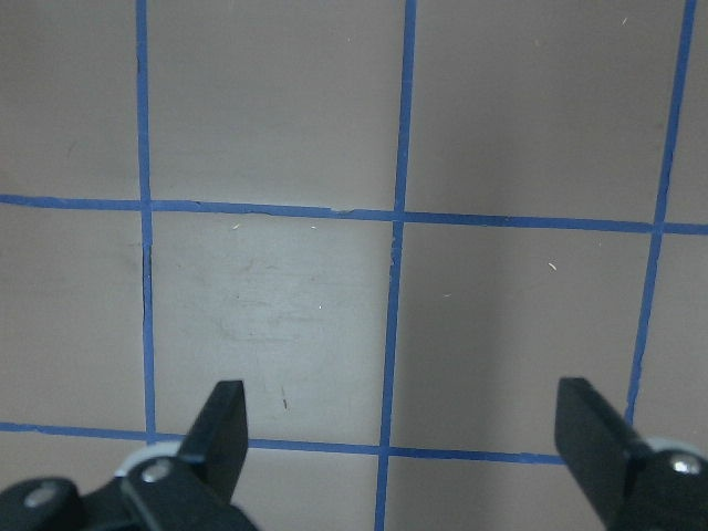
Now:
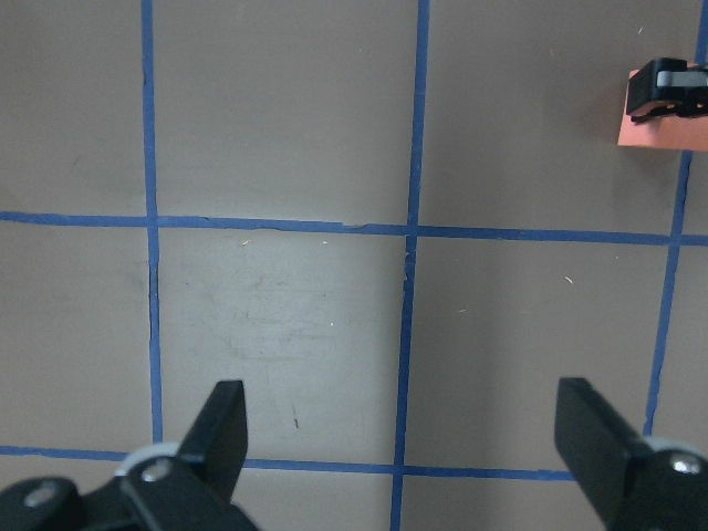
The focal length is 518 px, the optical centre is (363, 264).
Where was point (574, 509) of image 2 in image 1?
[556, 492]
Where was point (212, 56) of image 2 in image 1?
[205, 44]
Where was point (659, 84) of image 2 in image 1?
moved
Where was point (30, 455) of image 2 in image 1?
[27, 431]
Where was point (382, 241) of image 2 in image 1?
[369, 226]
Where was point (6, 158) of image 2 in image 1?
[4, 142]
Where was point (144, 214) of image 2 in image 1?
[138, 197]
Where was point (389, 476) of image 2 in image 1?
[375, 456]
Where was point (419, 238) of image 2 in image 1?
[406, 224]
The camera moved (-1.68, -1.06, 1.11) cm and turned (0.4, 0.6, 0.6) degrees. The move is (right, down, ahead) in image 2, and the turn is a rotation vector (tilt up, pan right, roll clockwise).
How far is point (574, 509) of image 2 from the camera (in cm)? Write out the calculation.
Match in image 1: (556, 492)
Lens distortion: small
Without the rotation = (556, 492) rotated by (-0.4, -0.6, -0.6) degrees = (553, 493)
Parallax in x = 553 - 574 = -21 px
Pixels from centre = 553 - 363 = 190 px
Depth = (focal length × move right - pixels from centre × move ahead) / parallax = (518 × (-1.68) - 190 × 1.11) / (-21) = (-870.24 - 210.9) / (-21) = -1081.14 / (-21) = 51.5 cm
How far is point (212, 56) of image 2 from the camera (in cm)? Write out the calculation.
Match in image 1: (205, 44)
Lens distortion: small
Without the rotation = (205, 44) rotated by (-0.4, -0.6, -0.6) degrees = (197, 49)
Parallax in x = 197 - 212 = -15 px
Pixels from centre = 197 - 363 = -166 px
Depth = (focal length × move right - pixels from centre × move ahead) / parallax = (518 × (-1.68) - (-166) × 1.11) / (-15) = (-870.24 - (-184.26)) / (-15) = -685.98 / (-15) = 45.7 cm
